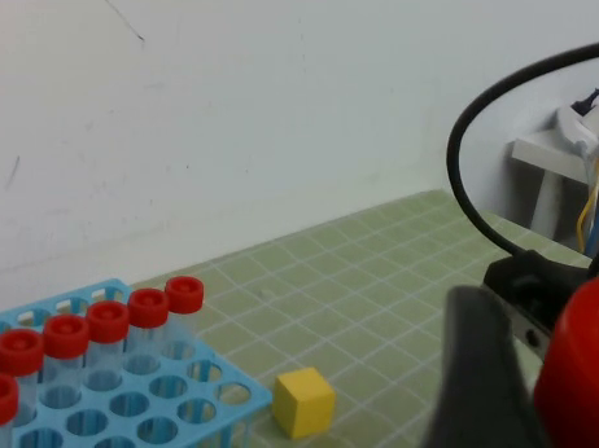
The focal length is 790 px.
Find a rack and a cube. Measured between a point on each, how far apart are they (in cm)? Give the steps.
Rack: pixel (118, 416), depth ≈ 43.5 cm
Cube: pixel (305, 402), depth ≈ 51.0 cm
Offset in the image plane ≈ 10.0 cm
Depth offset = 51.0 − 43.5 = 7.5 cm
Total distance = √(offset in the image plane² + depth offset²) = √(10.0² + 7.5²) = 12.5 cm
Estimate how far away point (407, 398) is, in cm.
58.5
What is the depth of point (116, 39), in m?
0.59
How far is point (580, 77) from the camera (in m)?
1.21
